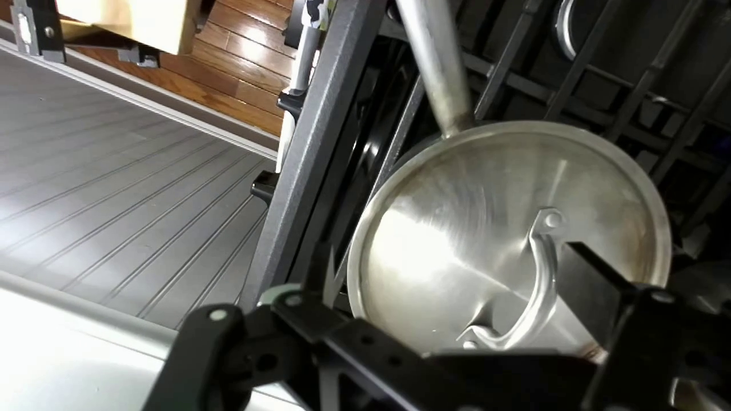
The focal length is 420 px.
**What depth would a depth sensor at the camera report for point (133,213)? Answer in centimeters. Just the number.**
67.0

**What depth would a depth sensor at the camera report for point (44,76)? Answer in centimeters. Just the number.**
104.9

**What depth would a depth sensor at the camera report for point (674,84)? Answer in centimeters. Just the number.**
32.5

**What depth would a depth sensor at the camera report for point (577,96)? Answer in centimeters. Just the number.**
33.4

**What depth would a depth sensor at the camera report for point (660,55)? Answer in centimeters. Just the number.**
30.9

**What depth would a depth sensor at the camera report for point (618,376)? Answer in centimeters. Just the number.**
7.8

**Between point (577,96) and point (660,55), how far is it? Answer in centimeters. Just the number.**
6.0

